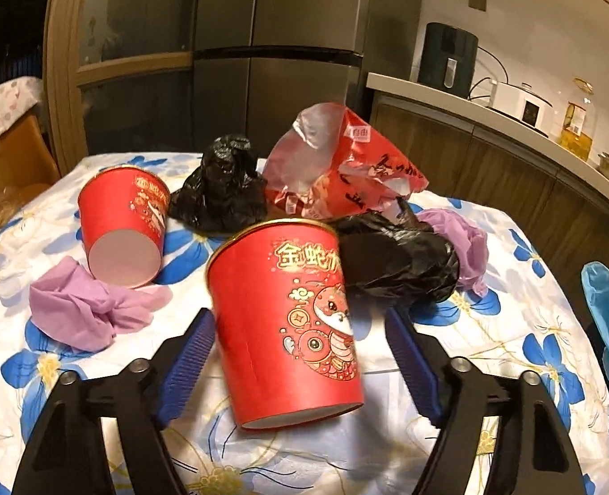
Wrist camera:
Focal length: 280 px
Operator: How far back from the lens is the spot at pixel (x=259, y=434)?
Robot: 4 in
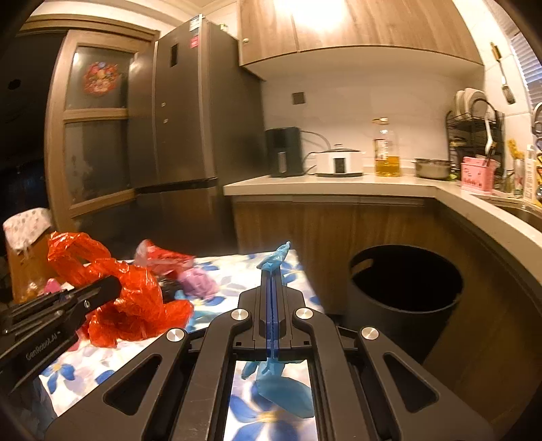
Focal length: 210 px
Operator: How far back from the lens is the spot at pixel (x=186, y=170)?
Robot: 37 in
